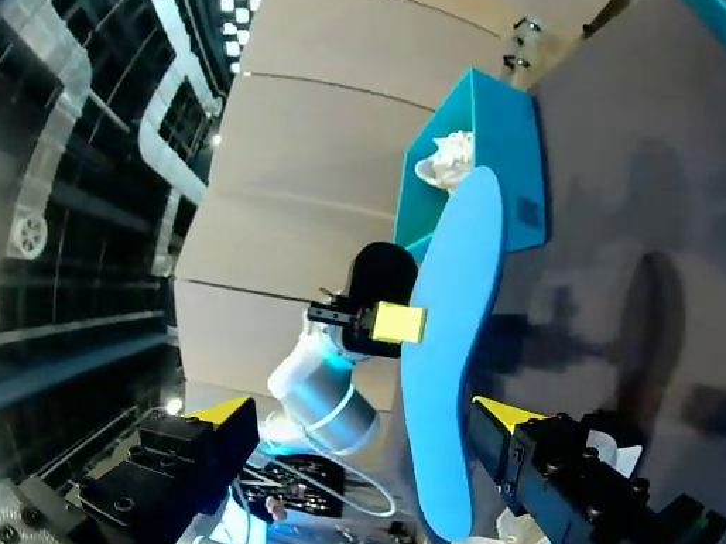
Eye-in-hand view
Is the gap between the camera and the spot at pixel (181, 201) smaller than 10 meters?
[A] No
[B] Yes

[B]

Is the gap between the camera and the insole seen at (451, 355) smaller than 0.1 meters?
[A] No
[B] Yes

[A]

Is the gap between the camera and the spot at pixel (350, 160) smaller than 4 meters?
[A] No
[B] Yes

[B]

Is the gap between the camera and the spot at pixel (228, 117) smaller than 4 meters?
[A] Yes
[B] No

[A]

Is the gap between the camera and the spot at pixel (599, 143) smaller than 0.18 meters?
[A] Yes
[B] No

[B]

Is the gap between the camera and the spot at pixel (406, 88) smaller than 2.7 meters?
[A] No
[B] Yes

[B]

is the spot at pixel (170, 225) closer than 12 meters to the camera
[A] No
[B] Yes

[B]

